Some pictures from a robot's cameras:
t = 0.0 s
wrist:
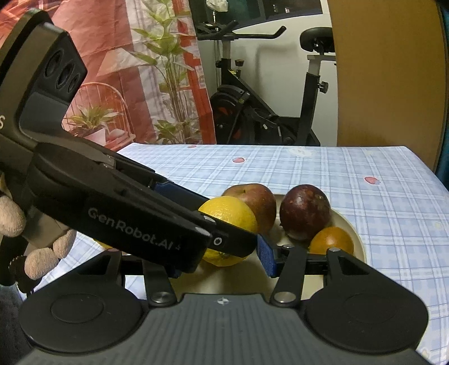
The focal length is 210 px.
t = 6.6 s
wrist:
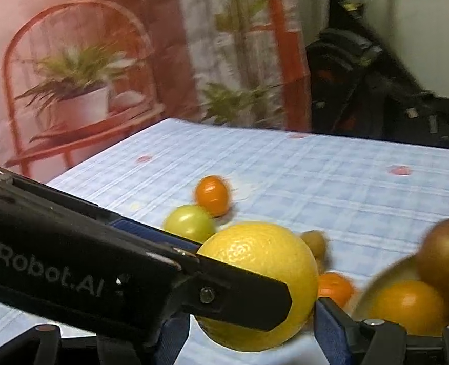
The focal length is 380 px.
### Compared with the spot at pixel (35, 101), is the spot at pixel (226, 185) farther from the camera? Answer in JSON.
{"value": false}

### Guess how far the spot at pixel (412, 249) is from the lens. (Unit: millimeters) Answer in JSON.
{"value_mm": 270}

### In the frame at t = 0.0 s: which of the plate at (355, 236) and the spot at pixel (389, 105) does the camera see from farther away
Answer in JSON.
{"value": "spot at pixel (389, 105)"}

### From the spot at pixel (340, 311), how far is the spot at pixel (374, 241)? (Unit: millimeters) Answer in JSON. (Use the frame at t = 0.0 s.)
{"value_mm": 215}

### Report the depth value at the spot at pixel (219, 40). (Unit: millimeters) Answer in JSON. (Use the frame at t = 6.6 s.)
{"value_mm": 1071}

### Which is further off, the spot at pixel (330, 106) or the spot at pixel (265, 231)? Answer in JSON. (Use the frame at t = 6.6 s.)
{"value": "spot at pixel (330, 106)"}

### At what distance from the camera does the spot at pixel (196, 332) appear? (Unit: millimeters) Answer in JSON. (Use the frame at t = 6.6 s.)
{"value_mm": 239}

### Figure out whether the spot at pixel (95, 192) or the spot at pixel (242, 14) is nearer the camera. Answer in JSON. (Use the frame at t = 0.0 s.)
{"value": "spot at pixel (95, 192)"}

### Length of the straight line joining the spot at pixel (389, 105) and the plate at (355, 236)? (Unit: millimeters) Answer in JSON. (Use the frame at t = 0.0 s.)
{"value_mm": 412}

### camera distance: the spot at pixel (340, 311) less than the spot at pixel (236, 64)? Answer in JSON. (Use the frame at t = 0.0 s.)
{"value": true}

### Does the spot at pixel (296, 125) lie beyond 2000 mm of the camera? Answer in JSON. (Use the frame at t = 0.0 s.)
{"value": false}

